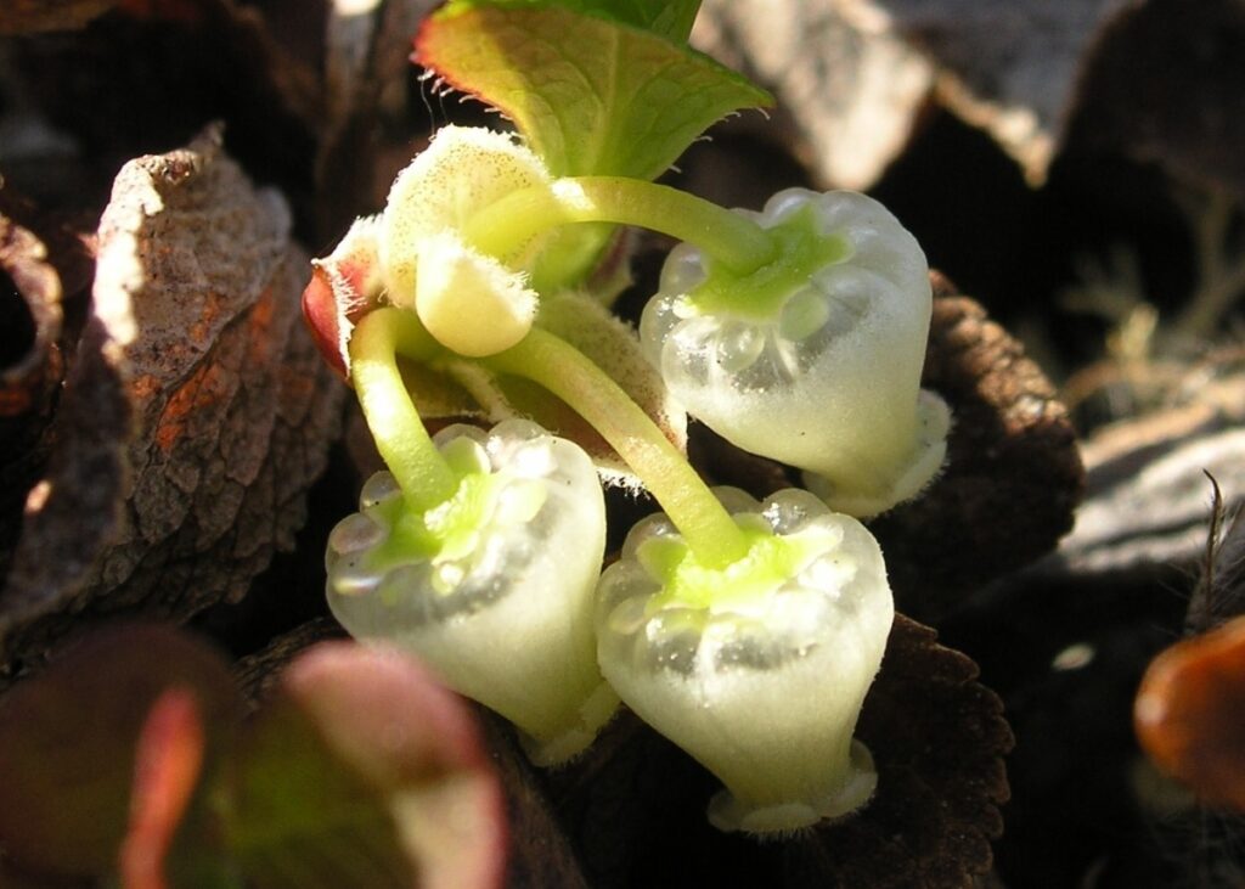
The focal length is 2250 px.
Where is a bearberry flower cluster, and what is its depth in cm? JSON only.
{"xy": [534, 495], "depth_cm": 3.5}
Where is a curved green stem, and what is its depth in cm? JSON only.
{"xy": [620, 211], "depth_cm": 3.7}
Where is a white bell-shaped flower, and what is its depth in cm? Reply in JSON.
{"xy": [756, 656], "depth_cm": 3.4}
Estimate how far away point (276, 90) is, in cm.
4.9
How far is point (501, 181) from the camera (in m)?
0.038
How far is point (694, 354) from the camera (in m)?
0.037
